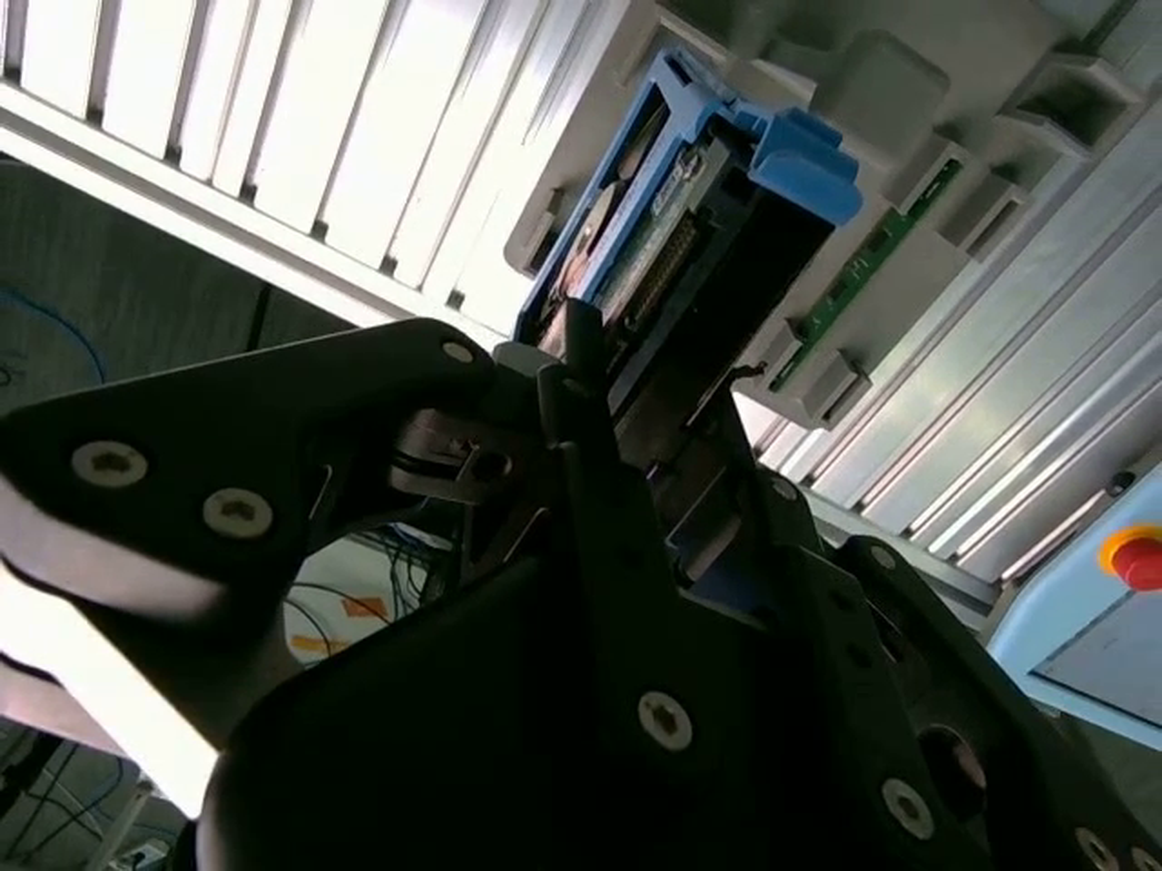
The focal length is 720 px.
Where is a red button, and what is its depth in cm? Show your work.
Position in the image: (1135, 561)
Endpoints: (1136, 538), (1136, 590)
Size in pixels = 590 − 538 = 52 px
Real size ≈ 2.9 cm
Depth = focal length × real size ÷ size in pixels = 720 × 2.9 ÷ 52 = 40.2 cm
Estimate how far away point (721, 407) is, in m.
0.139
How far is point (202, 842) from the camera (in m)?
0.051
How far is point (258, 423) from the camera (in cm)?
8.1
